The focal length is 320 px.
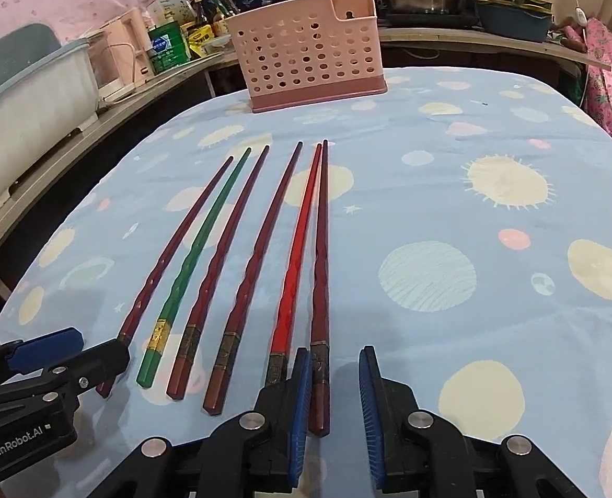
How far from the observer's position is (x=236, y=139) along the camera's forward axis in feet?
1.14

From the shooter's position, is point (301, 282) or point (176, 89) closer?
point (301, 282)

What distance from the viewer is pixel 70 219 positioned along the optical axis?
34.4cm

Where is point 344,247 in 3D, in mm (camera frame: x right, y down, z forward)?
(22, -1, 181)

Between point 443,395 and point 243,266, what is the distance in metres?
0.13

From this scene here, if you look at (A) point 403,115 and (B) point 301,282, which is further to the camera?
(A) point 403,115

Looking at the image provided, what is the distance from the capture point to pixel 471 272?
0.480ft

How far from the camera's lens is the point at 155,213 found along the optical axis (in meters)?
0.27

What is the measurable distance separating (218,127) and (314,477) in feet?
1.35

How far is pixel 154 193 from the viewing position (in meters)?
0.30

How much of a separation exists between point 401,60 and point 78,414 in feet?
3.07

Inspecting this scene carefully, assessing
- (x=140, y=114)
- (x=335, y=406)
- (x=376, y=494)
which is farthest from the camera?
(x=140, y=114)

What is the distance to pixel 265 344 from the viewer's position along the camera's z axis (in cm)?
14.6

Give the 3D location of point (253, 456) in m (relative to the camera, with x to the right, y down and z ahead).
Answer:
(-0.014, 0.049, 0.066)

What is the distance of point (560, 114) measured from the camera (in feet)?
0.87

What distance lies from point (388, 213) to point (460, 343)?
95 mm

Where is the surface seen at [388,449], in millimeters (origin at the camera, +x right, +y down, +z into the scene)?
(19, 48, 66)

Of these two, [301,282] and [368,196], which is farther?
[368,196]

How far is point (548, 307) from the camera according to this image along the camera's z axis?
0.391ft

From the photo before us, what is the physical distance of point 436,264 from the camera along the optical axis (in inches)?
6.14

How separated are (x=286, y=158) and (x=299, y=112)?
13.1cm

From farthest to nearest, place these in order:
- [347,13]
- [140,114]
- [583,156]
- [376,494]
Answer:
1. [140,114]
2. [347,13]
3. [583,156]
4. [376,494]

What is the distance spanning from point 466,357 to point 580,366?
0.06m
